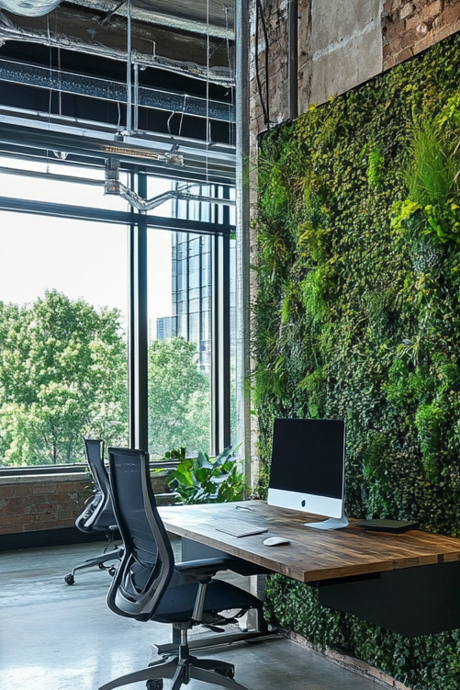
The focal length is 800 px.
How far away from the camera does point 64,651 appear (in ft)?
14.8

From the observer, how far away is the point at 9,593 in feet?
19.3

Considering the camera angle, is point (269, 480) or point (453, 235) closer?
point (453, 235)

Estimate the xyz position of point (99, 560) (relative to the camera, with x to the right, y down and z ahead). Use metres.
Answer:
(-1.03, 1.70, 6.34)

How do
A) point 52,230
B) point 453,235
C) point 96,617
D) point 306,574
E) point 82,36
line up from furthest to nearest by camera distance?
1. point 52,230
2. point 82,36
3. point 96,617
4. point 453,235
5. point 306,574

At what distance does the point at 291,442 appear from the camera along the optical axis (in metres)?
4.02

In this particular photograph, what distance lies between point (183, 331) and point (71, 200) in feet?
5.95

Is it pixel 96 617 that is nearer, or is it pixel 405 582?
pixel 405 582

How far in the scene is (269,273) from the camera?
4.83 m

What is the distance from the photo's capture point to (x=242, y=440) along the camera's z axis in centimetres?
527

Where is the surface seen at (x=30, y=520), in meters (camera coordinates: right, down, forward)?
(-1.87, 1.65, 7.56)

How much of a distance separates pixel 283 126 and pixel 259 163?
12.3 inches

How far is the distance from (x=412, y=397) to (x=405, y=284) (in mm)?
525

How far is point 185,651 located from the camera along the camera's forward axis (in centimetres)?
370

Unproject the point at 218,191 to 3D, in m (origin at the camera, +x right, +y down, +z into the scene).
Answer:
(-0.12, -1.70, 9.00)

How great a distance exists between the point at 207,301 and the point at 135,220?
48.0 inches

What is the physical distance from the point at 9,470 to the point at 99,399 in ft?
3.80

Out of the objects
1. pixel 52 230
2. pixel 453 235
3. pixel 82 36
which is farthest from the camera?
pixel 52 230

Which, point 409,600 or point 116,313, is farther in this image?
point 116,313

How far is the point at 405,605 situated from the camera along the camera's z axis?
122 inches

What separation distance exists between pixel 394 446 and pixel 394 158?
138 cm

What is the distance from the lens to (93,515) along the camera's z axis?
6.22 meters

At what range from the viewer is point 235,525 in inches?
148
